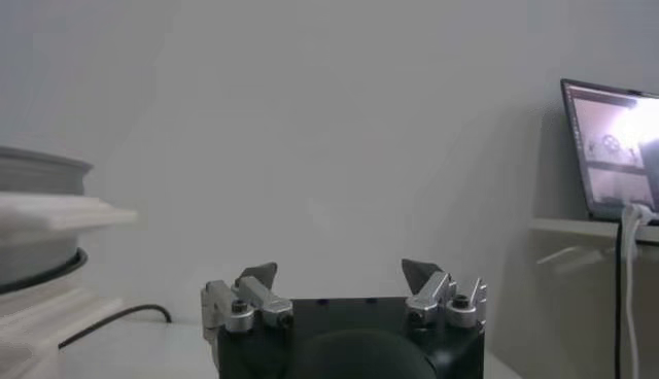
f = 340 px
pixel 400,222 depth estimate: 23 inches
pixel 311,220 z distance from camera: 22 inches
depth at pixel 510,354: 25 inches
